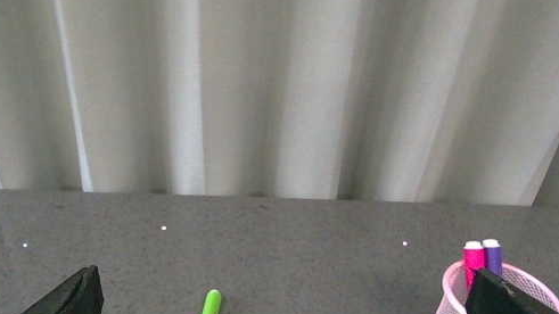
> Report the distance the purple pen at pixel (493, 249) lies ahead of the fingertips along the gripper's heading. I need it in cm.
21.3 cm
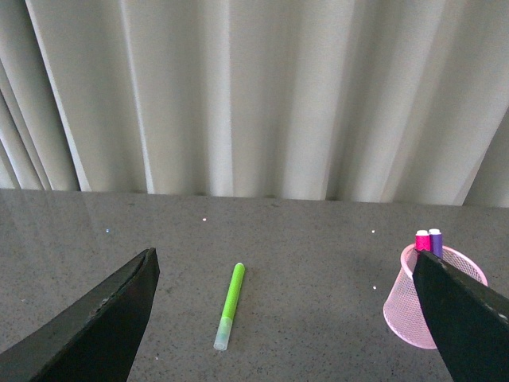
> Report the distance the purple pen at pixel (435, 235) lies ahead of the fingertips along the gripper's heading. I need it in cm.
21.4 cm
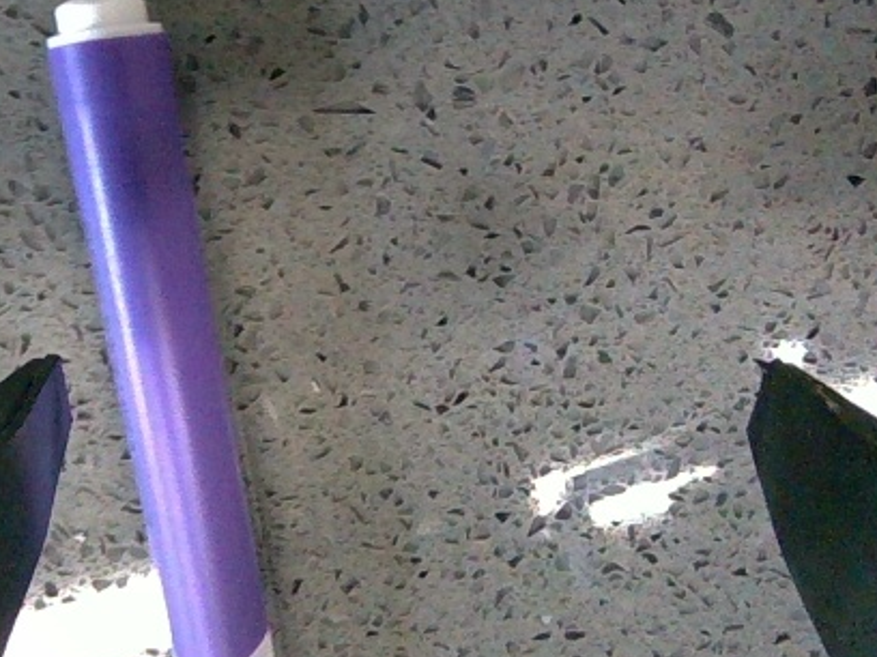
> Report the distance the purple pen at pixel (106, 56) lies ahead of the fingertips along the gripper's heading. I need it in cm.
2.7 cm
